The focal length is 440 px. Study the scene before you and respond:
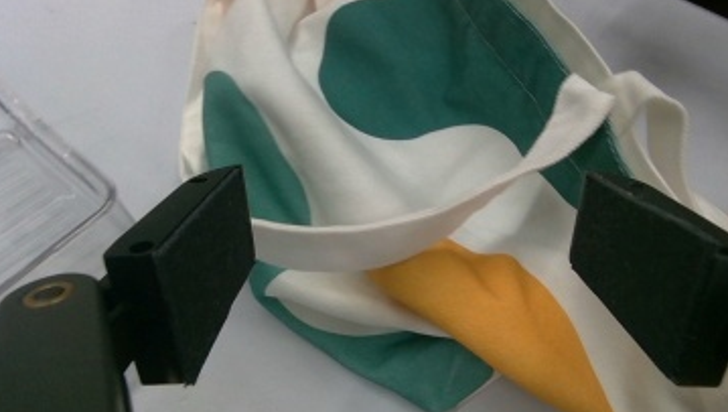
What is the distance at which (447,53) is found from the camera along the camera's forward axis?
0.837ft

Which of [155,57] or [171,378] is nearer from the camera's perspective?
[171,378]

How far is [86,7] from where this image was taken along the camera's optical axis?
334mm

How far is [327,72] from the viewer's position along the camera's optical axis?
0.880ft

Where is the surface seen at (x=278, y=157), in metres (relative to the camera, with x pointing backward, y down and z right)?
(-0.210, -0.023, -0.040)

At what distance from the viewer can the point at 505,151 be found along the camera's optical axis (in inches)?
8.90

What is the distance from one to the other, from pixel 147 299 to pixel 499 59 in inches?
8.18

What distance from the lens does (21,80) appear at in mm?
290

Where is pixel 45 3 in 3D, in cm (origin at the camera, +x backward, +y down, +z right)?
(-33.4, -15.0, -23.6)

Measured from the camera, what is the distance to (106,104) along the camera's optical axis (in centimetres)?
28.3

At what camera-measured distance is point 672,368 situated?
2.90 inches

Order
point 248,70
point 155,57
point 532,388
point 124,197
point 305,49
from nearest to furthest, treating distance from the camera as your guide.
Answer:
point 532,388, point 248,70, point 124,197, point 305,49, point 155,57

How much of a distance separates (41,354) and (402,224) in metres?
0.107

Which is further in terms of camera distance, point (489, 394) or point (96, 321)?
point (489, 394)

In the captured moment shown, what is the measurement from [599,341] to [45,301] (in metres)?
0.181

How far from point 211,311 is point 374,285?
4.05 inches

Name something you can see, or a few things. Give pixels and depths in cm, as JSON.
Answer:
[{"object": "flat white strap", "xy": [410, 228], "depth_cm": 15.3}]

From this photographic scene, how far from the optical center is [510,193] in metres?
0.209
